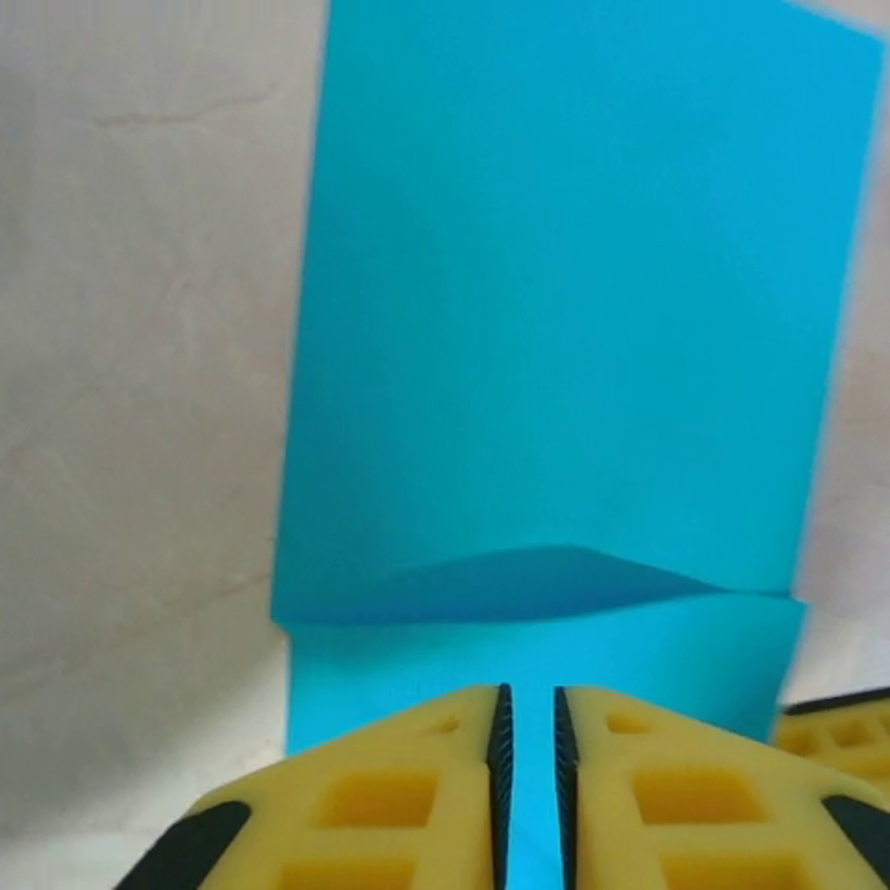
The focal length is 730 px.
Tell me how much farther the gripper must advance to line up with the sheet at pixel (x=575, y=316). 44 millimetres
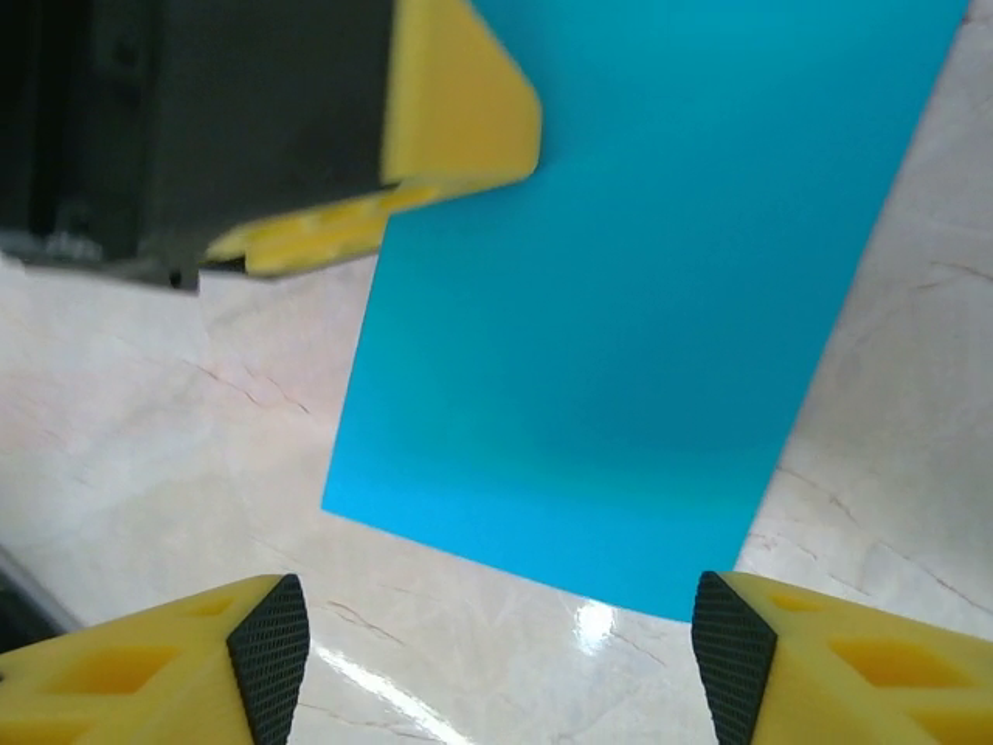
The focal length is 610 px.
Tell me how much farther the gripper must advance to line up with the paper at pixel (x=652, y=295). 60 millimetres
